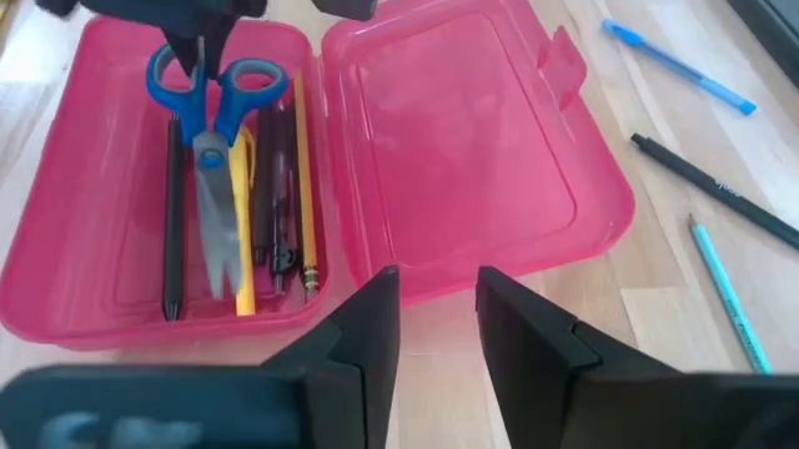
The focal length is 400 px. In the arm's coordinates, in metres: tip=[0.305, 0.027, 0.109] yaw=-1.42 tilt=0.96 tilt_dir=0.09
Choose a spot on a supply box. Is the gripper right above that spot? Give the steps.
Supply box: at (75, 293)
Where the gripper would land: (402, 388)
Offset right in the picture ≈ -0.170 m
Offset up in the picture ≈ 0.040 m
Picture right, in the arm's axes = (cos(yaw), sin(yaw)) = (cos(-1.42), sin(-1.42)) = (0.150, -0.989)
Picture up, in the arm's axes = (-sin(yaw), cos(yaw)) = (0.989, 0.150)
Move = offset right × picture right + offset up × picture up = -0.170 × (0.150, -0.989) + 0.040 × (0.989, 0.150) = (0.014, 0.174) m
Goal = tip + move = (0.305, 0.027) + (0.014, 0.174) = (0.319, 0.201) m
Length of the move = √(0.014² + 0.174²) = 0.175 m
Lined up (within 0.02 m)? 0.175 ≥ 0.02, so no
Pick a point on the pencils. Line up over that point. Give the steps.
Pencils: at (280, 200)
Where the gripper would land: (402, 388)
Offset right in the picture ≈ -0.074 m
Offset up in the picture ≈ 0.102 m
Picture right, in the arm's axes = (cos(yaw), sin(yaw)) = (cos(-1.42), sin(-1.42)) = (0.150, -0.989)
Picture up, in the arm's axes = (-sin(yaw), cos(yaw)) = (0.989, 0.150)
Move = offset right × picture right + offset up × picture up = -0.074 × (0.150, -0.989) + 0.102 × (0.989, 0.150) = (0.090, 0.088) m
Goal = tip + move = (0.305, 0.027) + (0.090, 0.088) = (0.395, 0.115) m
Length of the move = √(0.090² + 0.088²) = 0.126 m
Lined up before moving (within 0.02 m)? 0.126 ≥ 0.02, so no
